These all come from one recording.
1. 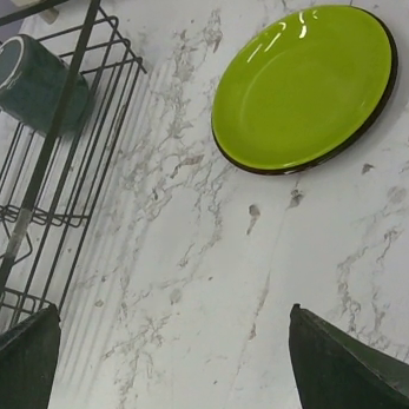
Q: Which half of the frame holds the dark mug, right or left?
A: left
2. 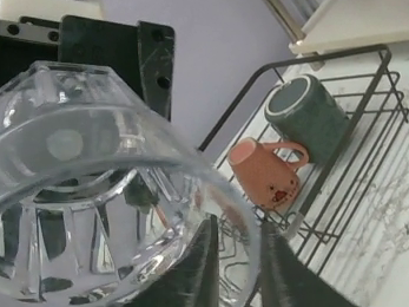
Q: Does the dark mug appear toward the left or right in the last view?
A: right
